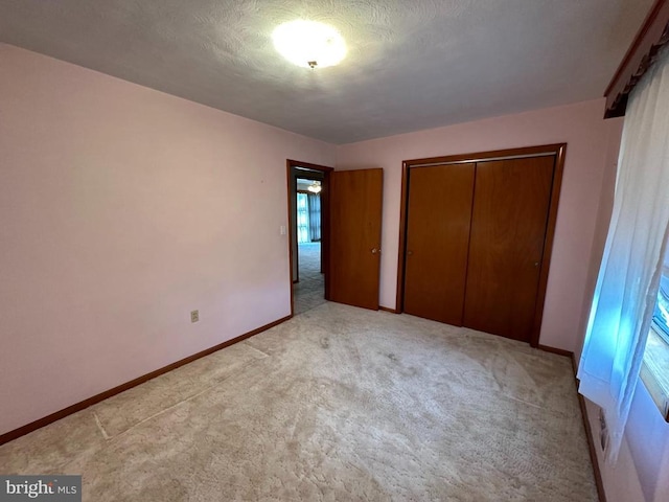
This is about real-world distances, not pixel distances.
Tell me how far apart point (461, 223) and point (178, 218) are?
9.33 feet

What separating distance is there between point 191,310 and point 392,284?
2385 mm

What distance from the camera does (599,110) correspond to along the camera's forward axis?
2.20 m

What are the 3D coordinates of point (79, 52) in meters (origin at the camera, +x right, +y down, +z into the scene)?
(-1.46, -1.14, 1.54)

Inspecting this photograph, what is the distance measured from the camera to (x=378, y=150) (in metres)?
3.49

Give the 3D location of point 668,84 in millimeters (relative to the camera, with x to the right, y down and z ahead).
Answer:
(1225, -612, 982)

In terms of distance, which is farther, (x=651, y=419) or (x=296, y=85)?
(x=296, y=85)

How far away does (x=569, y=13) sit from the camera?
1.21m

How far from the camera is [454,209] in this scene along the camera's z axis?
10.00 feet

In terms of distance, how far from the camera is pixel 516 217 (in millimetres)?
2691

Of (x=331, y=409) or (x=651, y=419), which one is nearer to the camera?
(x=651, y=419)

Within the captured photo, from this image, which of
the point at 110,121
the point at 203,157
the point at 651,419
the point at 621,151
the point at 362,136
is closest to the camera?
the point at 651,419

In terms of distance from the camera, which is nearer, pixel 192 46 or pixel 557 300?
pixel 192 46

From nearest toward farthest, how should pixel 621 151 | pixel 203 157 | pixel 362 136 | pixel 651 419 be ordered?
pixel 651 419, pixel 621 151, pixel 203 157, pixel 362 136

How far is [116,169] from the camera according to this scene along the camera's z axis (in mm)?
1873

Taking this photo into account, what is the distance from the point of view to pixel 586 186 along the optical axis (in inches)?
91.8

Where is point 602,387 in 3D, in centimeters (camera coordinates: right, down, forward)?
(119, 61, 119)

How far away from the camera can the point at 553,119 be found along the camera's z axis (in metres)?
2.40

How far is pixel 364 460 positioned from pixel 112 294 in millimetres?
2008

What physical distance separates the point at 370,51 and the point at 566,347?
10.0 ft

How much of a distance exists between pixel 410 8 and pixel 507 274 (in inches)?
101

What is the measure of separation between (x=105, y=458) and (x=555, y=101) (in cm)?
404

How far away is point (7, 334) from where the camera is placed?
1561 millimetres
